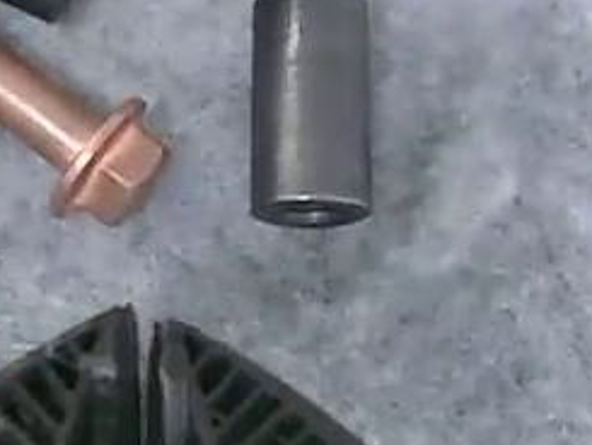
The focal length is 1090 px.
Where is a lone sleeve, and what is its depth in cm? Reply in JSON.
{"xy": [310, 100], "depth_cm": 16.1}
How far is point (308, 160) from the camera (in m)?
0.158
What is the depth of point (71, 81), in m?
0.170
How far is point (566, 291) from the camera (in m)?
0.176
